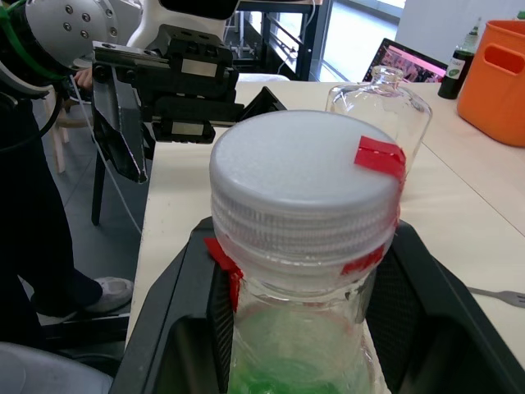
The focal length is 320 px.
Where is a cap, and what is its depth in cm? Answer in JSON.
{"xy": [308, 188], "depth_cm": 5.6}
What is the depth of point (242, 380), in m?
0.085
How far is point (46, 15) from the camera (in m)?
0.220
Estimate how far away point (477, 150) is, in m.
0.488
